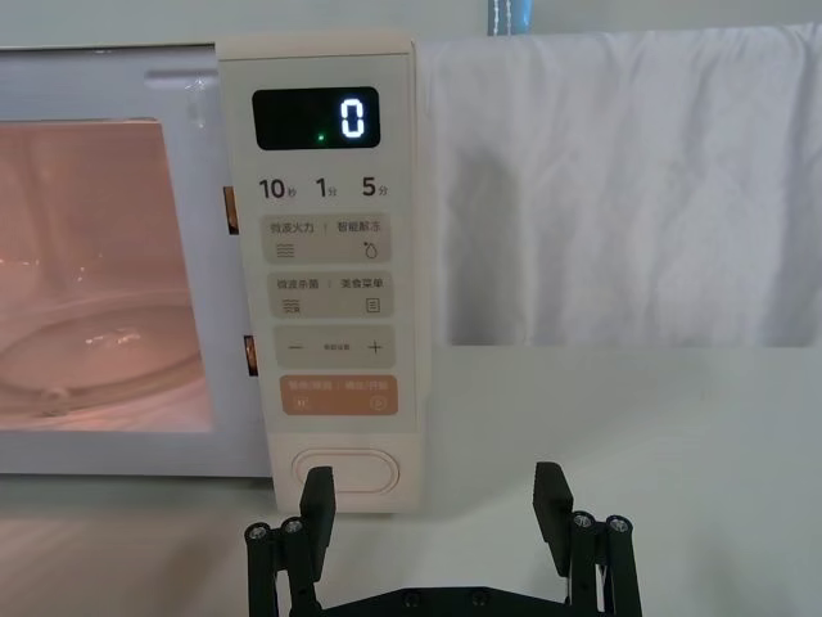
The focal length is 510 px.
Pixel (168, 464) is 4.3 centimeters above the table.
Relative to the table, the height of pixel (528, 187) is 14.7 centimeters.
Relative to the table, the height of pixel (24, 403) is 4.5 centimeters.
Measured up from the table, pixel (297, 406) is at 8.2 centimeters.
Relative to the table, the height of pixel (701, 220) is 11.4 centimeters.
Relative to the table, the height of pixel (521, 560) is 0.0 centimeters.
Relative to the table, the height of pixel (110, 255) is 8.9 centimeters.
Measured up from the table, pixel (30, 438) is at 5.7 centimeters.
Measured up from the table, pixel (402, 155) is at 20.4 centimeters.
